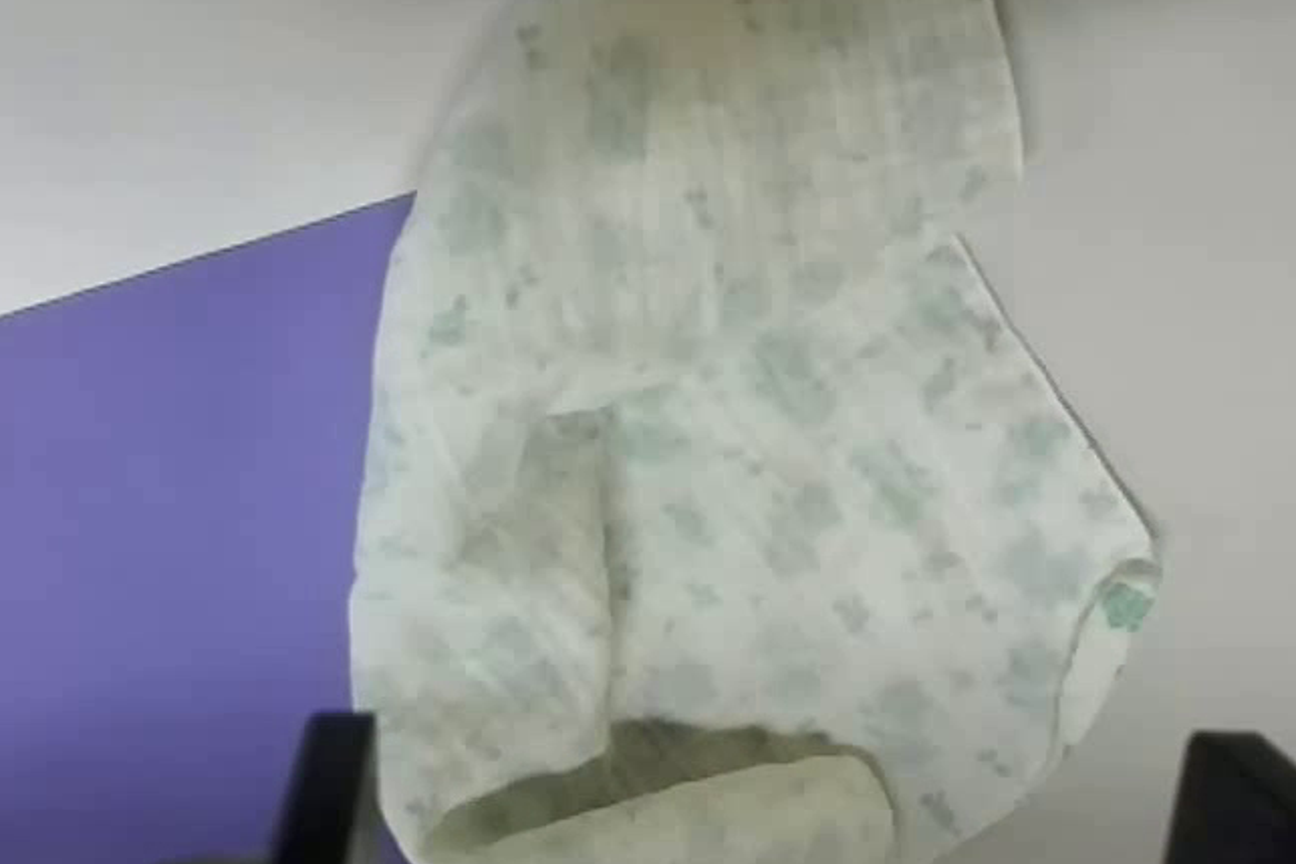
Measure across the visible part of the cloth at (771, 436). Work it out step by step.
True span ≈ 17.4 cm
Edge pixels: (358, 551), (1035, 364)
Span in pixels = √((1035 − 358)² + (551 − 364)²) = 702 px
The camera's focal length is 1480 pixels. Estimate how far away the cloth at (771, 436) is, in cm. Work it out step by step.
Depth = focal length × true span / span in pixels = 1480 × 17.4 / 702 = 36.7 cm
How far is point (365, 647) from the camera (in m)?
0.34
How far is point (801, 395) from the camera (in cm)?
36.2
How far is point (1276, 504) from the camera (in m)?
0.38
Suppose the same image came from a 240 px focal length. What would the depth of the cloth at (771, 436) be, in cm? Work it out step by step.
Depth = focal length × true span / span in pixels = 240 × 17.4 / 702 = 5.9 cm
